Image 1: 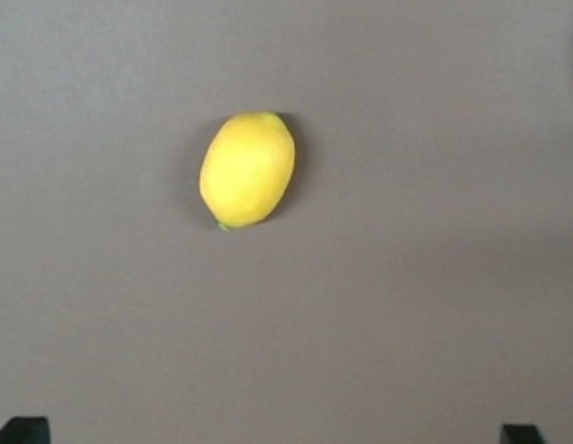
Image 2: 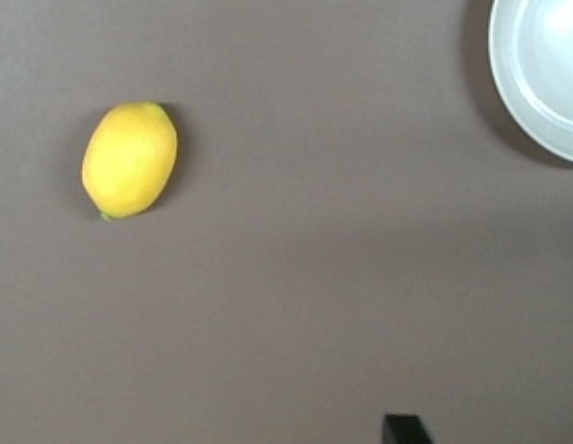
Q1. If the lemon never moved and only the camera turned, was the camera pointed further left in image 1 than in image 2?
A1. yes

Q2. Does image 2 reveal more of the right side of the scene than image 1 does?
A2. yes

